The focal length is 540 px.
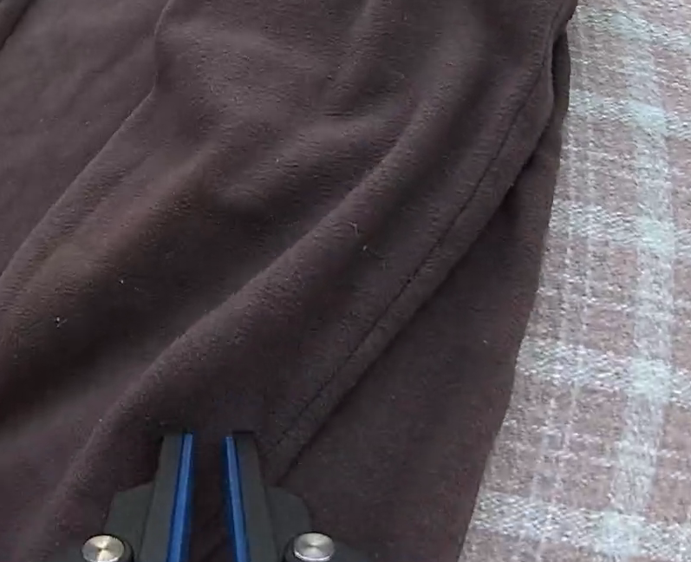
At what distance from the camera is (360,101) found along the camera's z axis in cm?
12.7

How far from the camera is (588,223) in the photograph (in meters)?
0.124

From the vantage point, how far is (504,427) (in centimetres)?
11.1

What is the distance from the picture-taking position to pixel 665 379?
0.111m

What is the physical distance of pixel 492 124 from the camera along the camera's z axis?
0.411 feet

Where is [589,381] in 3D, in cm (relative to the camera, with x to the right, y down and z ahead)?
(5.8, 2.2, 11.4)

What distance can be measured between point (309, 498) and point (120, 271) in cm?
6.7

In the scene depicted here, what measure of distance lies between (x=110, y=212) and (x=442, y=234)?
80 mm

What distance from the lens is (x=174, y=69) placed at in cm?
13.4

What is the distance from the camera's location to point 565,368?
0.115 m

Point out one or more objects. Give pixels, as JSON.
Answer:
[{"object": "checked tablecloth", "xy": [682, 336]}]

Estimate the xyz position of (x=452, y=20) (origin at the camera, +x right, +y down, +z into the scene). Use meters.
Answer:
(0.032, -0.069, 0.132)

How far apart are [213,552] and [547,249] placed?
0.104m

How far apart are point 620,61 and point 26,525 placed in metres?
0.212

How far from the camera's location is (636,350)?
114 millimetres
